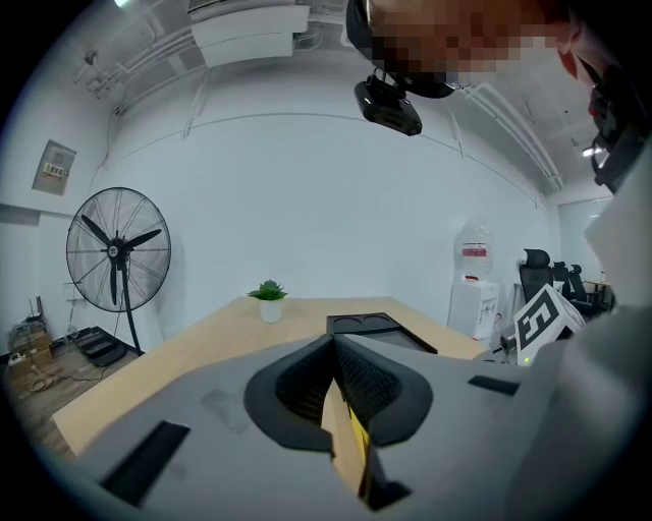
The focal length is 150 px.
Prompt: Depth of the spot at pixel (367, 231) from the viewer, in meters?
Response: The spot at pixel (367, 231) sits about 0.958 meters away.

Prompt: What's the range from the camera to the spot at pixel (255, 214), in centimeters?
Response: Around 87.6 centimeters.

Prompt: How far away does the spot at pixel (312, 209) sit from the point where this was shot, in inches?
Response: About 36.1 inches from the camera.

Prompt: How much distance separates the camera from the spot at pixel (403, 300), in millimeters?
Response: Roughly 1002 millimeters from the viewpoint.

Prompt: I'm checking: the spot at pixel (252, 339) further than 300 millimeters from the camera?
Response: yes

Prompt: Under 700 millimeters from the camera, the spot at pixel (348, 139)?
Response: no

